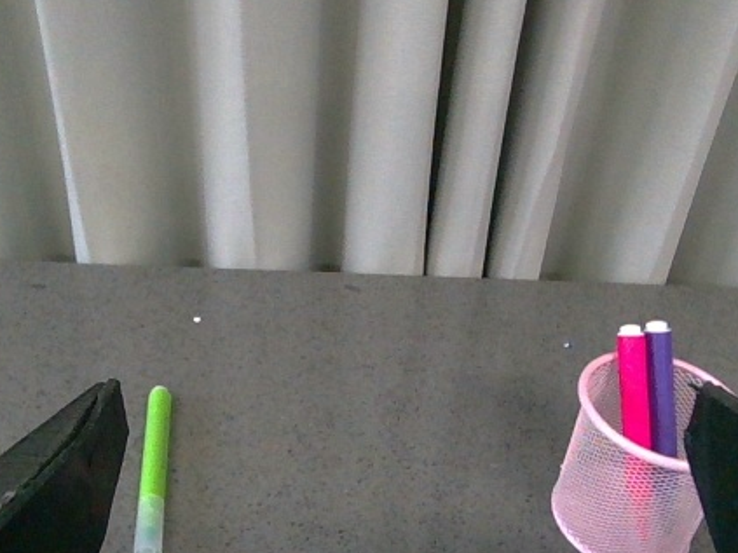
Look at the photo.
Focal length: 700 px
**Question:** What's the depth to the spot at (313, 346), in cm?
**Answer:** 56.5 cm.

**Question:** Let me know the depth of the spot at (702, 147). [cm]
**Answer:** Estimated at 60.0 cm.

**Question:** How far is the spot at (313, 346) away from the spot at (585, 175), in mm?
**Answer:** Close to 306 mm.

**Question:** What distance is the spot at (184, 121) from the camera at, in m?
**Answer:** It's 0.616 m away.

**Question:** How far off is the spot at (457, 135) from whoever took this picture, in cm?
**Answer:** That's 59.8 cm.

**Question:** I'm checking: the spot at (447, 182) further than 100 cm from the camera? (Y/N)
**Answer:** N

